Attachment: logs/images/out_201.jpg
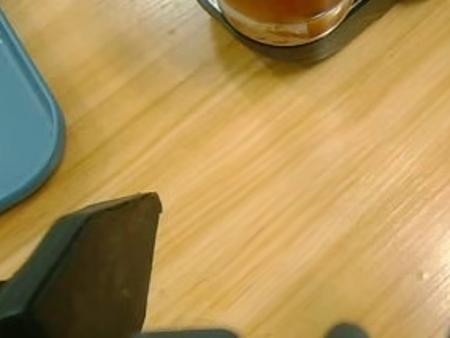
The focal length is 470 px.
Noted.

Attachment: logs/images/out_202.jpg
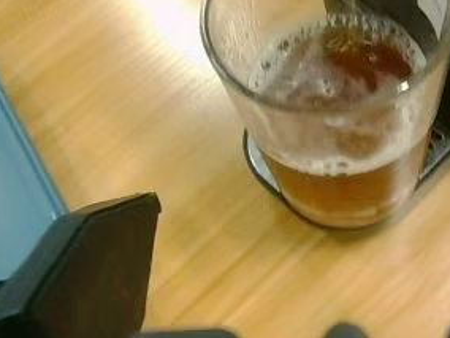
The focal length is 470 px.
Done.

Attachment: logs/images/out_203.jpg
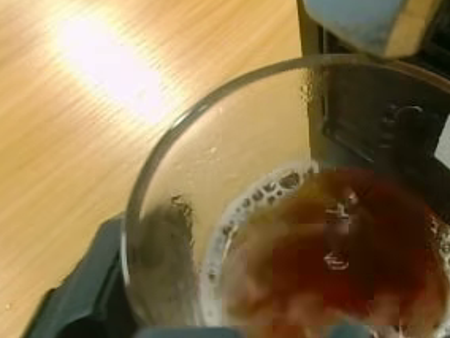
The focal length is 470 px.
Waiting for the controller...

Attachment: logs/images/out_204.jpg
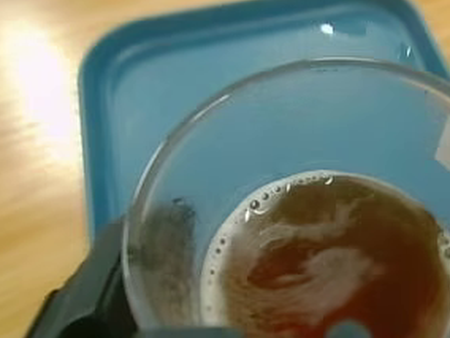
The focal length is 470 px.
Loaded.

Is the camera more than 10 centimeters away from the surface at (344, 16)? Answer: Yes.
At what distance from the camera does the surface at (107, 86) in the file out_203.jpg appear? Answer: About 26.0 centimeters.
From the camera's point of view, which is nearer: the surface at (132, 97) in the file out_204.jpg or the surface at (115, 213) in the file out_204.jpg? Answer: The surface at (115, 213) in the file out_204.jpg.
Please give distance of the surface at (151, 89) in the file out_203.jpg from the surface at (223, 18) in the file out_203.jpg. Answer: About 6.0 centimeters.
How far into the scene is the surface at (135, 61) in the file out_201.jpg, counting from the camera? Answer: About 25.8 centimeters.
